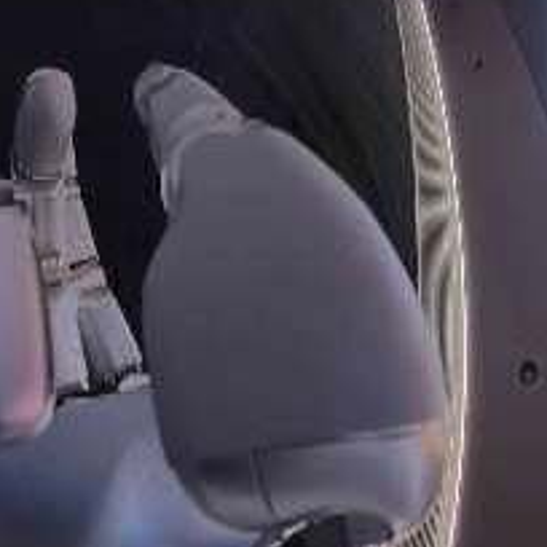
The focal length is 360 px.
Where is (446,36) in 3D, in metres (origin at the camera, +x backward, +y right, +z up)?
(-2.391, 1.386, 1.299)

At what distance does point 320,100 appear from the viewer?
1.430 metres

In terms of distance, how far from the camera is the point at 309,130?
1331 mm

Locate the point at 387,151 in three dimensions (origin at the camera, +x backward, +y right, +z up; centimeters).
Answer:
(-196.8, 65.2, 50.9)

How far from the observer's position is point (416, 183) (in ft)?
7.452

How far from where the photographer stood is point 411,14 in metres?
2.692

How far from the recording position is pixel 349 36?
1811 millimetres

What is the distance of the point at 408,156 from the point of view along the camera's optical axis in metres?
2.285

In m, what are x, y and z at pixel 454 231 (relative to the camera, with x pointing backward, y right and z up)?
(-1.984, 1.030, 0.143)

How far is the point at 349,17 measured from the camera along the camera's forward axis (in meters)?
1.866

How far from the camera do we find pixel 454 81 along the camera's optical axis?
7.399 ft

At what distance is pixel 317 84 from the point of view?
1.429m
